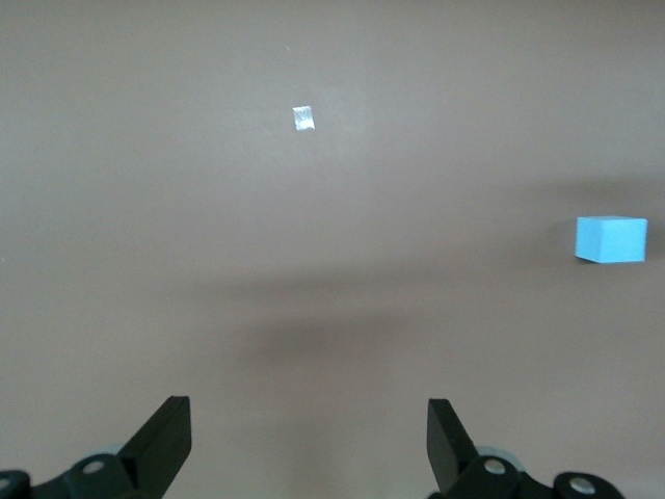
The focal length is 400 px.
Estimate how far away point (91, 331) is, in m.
0.60
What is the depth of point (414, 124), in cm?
56.0
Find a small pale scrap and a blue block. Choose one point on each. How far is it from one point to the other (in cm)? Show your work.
Small pale scrap: pixel (303, 119), depth ≈ 55.3 cm
Blue block: pixel (608, 239), depth ≈ 54.8 cm
Gap across the image ≈ 45.0 cm
Depth gap = 55.3 − 54.8 = 0.5 cm
Total distance = √(gap across the image² + depth gap²) = √(45.0² + 0.5²) = 45.0 cm
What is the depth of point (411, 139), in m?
0.56
